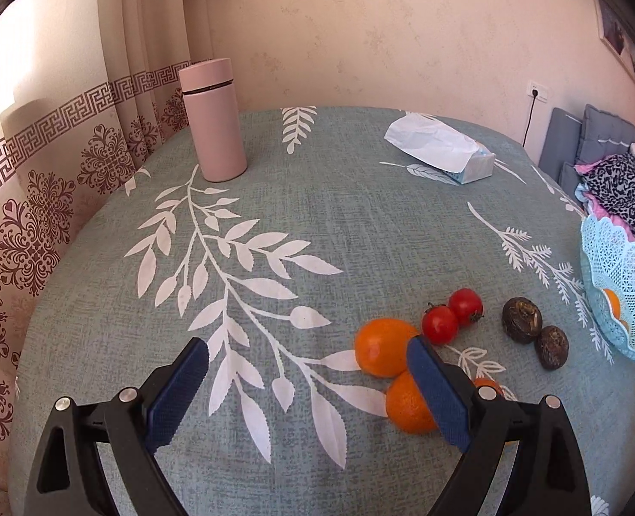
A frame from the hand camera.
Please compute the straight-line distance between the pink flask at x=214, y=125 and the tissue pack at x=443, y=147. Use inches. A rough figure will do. 11
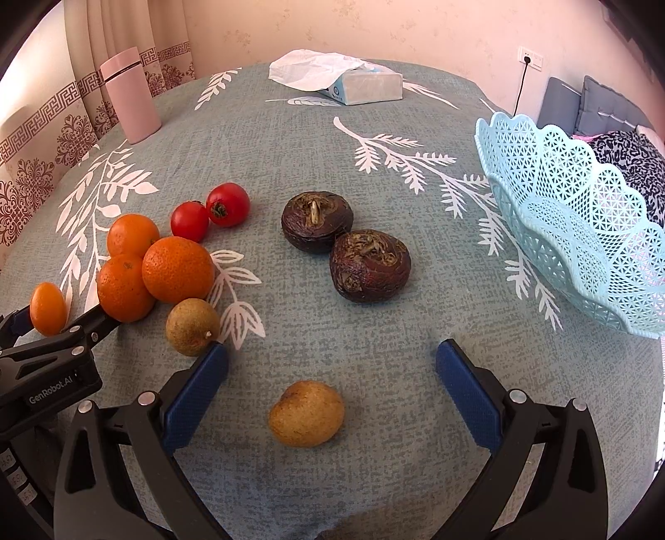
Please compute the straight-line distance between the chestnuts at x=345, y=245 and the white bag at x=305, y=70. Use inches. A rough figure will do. 11
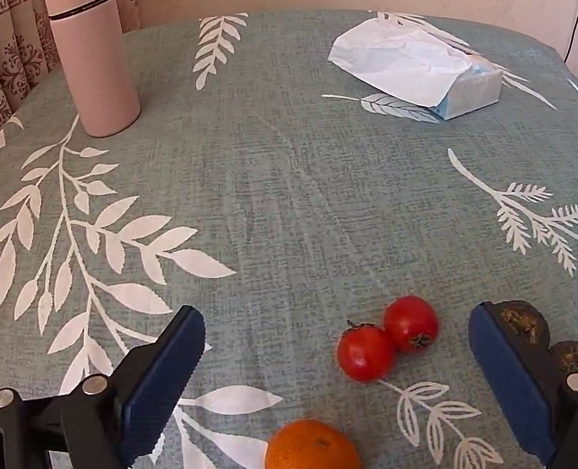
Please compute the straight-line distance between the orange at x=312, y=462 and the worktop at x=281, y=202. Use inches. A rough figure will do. 7
